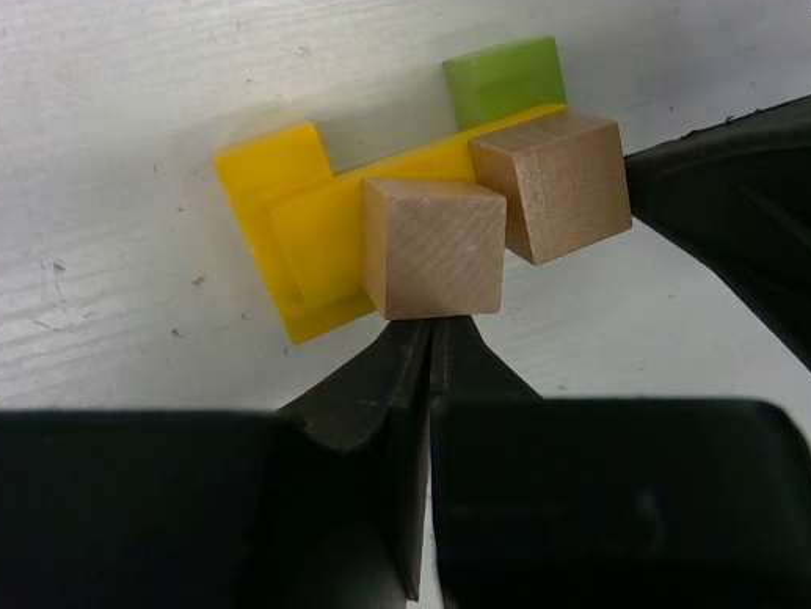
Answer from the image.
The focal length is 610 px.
In this photo, which way should my eyes move to go from the green block at (515, 76) to the yellow block at (317, 220), right or left?
Answer:
left
In OpenGL-style texture coordinates with v = 0 at the bottom of the image, which has the greater v, the plain brown cube at (557, 168) or the green block at (515, 76)?
Answer:
the green block
In standard image coordinates, where y grows downward, which of the green block at (515, 76) or the plain brown cube at (557, 168) has the larger y value?
Answer:
the plain brown cube
Looking at this photo's reflection in a mirror, which side of the picture is the plain brown cube at (557, 168) on, right or left?
Answer:
left
